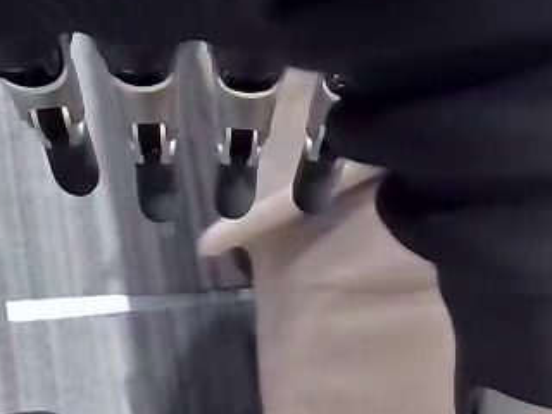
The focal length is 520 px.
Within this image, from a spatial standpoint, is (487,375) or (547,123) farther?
(487,375)

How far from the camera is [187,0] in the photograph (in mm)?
74

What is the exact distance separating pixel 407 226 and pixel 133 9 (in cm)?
5.0

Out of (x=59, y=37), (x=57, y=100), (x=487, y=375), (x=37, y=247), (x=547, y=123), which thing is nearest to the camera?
(x=547, y=123)

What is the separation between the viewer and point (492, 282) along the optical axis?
2.60 inches

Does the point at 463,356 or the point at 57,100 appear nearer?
the point at 463,356

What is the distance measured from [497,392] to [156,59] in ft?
0.366

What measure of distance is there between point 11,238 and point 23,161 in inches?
3.92

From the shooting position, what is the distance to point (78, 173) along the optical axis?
0.170 metres

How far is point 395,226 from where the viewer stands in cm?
7.8

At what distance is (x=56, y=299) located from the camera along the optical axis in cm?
61.0

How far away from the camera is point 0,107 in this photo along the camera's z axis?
2.160ft

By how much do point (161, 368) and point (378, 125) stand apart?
0.629 meters

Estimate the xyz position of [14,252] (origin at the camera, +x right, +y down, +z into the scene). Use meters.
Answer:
(-0.306, 0.055, 0.606)

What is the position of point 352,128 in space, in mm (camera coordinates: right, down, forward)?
(10, -10, 69)

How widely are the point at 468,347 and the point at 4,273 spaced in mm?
622

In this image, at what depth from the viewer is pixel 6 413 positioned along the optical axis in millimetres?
545

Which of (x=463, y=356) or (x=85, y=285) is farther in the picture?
(x=85, y=285)

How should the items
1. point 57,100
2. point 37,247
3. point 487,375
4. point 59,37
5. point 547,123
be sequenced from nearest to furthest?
1. point 547,123
2. point 487,375
3. point 59,37
4. point 57,100
5. point 37,247

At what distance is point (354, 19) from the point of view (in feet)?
0.186

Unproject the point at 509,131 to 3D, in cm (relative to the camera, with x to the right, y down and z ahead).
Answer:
(2.4, -0.7, 5.5)

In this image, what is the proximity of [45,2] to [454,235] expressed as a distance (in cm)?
6.8

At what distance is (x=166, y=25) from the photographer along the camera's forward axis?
8.1 cm
